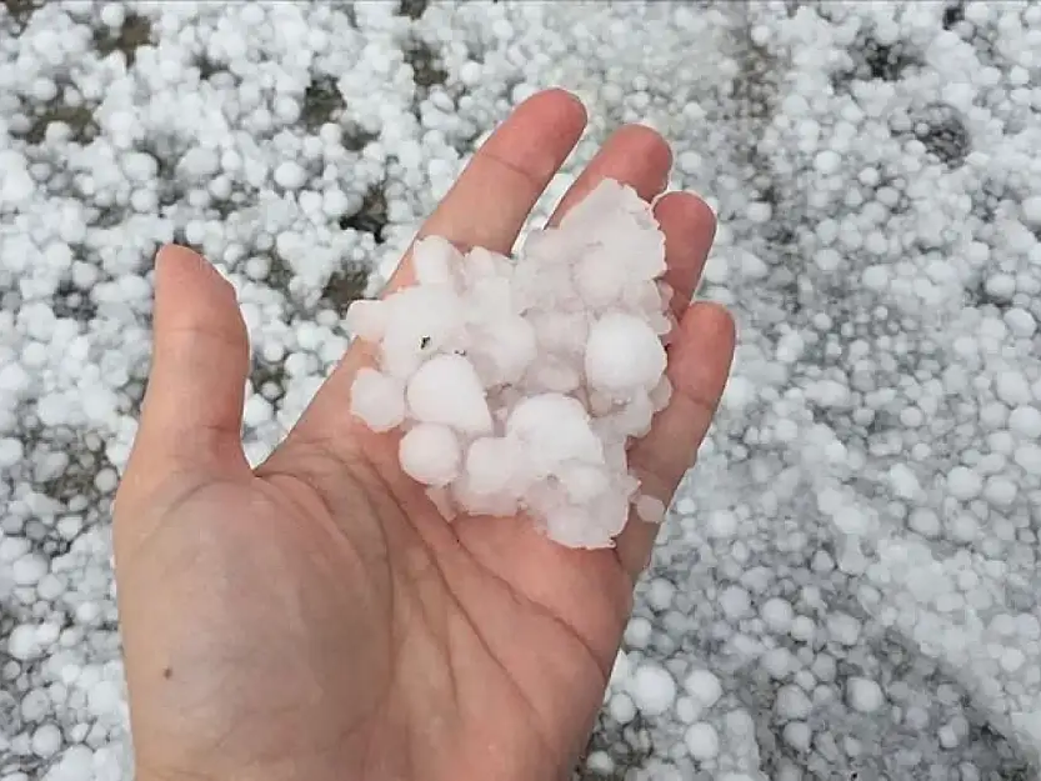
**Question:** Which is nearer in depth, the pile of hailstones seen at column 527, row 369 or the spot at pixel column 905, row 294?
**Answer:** The nearer one is the pile of hailstones seen at column 527, row 369.

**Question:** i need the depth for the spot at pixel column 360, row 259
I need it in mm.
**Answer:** Estimated at 496mm.

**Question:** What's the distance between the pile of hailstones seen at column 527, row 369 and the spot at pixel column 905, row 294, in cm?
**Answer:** Approximately 13.8cm.

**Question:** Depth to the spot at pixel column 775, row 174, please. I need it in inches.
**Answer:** I'd estimate 20.1in.

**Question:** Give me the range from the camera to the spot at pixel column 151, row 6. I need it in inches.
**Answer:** 21.0in or so.

